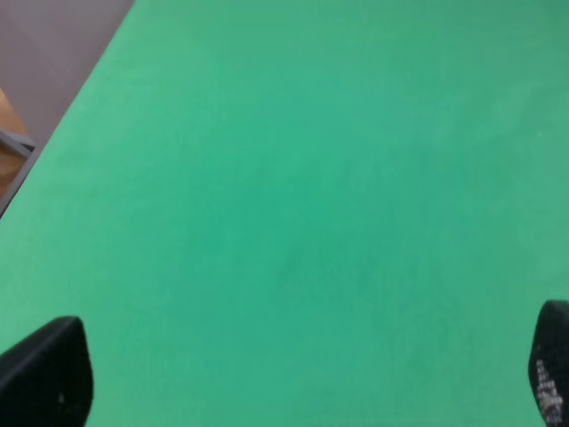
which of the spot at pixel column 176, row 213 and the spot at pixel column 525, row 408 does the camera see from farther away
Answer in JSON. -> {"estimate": "spot at pixel column 176, row 213"}
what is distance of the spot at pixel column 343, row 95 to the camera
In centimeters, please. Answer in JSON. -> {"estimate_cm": 36.3}
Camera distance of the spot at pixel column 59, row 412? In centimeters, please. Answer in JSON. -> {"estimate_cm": 9.1}
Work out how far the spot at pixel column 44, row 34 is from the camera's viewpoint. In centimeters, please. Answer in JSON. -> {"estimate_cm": 60.4}
